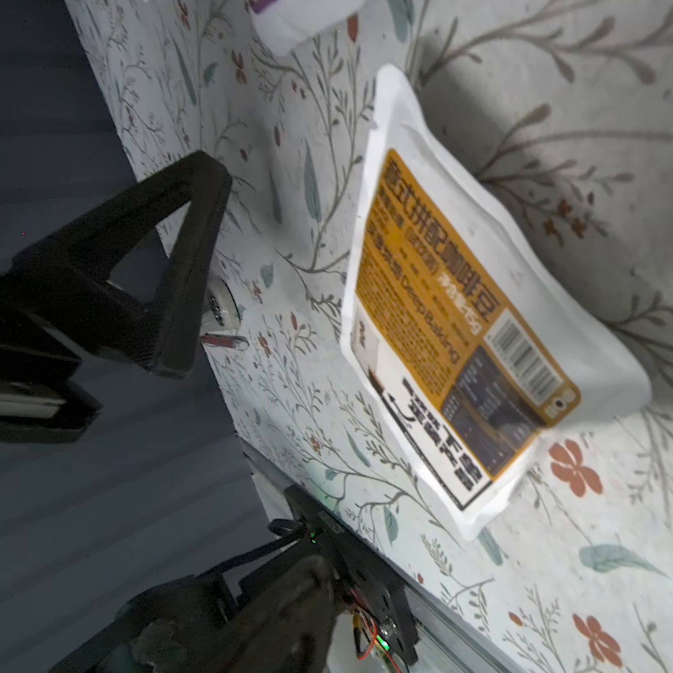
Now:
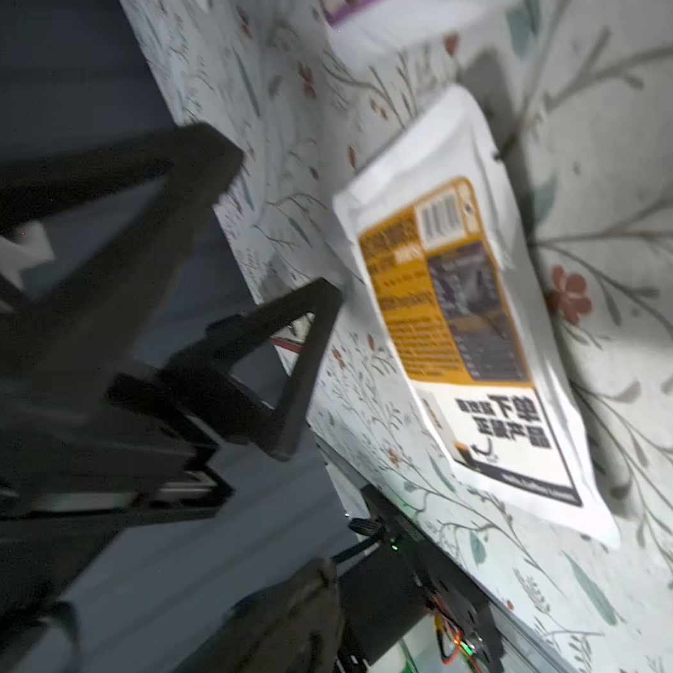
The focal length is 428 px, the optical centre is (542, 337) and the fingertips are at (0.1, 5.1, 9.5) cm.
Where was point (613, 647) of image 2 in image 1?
[501, 589]
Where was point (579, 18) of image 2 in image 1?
[438, 10]
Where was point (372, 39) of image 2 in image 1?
[291, 27]
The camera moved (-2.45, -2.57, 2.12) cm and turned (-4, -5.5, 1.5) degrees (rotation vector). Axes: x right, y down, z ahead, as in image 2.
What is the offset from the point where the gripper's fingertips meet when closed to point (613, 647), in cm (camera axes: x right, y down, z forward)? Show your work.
Same point in image 1: (501, 589)
Lens distortion: small
Without the rotation = (501, 589) rotated by (4, 5.5, -1.5) degrees = (549, 550)
Parallax in y = 550 − 647 = -97 px
Pixels from centre = 550 − 337 = 213 px
Depth = (focal length × move down − pixels from centre × move ahead) / parallax = (428 × (-2.57) − 213 × 2.12) / (-97) = (-1099.96 − 451.56) / (-97) = -1551.52 / (-97) = 16.0 cm
Right of the camera ≈ 2.7 cm
Down from the camera ≈ 10.8 cm
From the fingertips = (right, down, depth) − fingertips = (2.7, 10.8, 16.0) − (0.1, 5.1, 9.5) = (2.6, 5.7, 6.5) cm
Between the fingers? no
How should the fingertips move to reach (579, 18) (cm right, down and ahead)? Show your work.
Same point in image 1: (438, 10)
Lens distortion: small
Without the rotation = (438, 10) rotated by (4, 5.5, -1.5) degrees = (467, -30)
Parallax in x = 467 − 579 = -112 px
Pixels from centre = 467 − 542 = -75 px
Depth = (focal length × move right − pixels from centre × move ahead) / parallax = (428 × (-2.45) − (-75) × 2.12) / (-112) = (-1048.6 − (-159)) / (-112) = -889.6 / (-112) = 7.9 cm
Right of the camera ≈ 0.7 cm
Down from the camera ≈ -5.5 cm
From the fingertips = (right, down, depth) − fingertips = (0.7, -5.5, 7.9) − (0.1, 5.1, 9.5) = (0.6, -10.6, -1.6) cm
Between the fingers? no
